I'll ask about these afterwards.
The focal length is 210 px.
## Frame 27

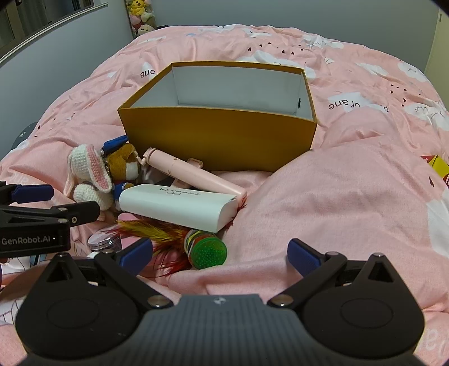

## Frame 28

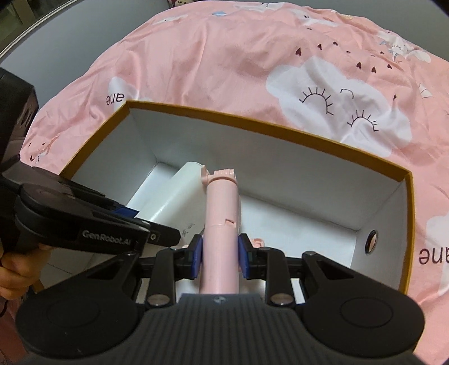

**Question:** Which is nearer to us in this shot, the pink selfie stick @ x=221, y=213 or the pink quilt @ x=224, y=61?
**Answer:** pink selfie stick

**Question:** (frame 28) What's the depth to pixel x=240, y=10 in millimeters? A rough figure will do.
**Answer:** 508

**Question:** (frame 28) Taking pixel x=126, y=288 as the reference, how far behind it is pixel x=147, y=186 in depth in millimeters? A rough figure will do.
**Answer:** 220

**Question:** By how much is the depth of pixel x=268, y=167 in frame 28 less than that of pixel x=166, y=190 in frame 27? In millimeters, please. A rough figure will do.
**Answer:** 74

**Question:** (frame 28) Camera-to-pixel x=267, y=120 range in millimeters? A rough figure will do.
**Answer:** 275

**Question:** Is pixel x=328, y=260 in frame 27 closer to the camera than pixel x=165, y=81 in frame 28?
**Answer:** yes

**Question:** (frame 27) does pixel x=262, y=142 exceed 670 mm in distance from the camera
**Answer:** no

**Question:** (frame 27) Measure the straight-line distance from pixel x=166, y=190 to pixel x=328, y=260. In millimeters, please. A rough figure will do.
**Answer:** 223

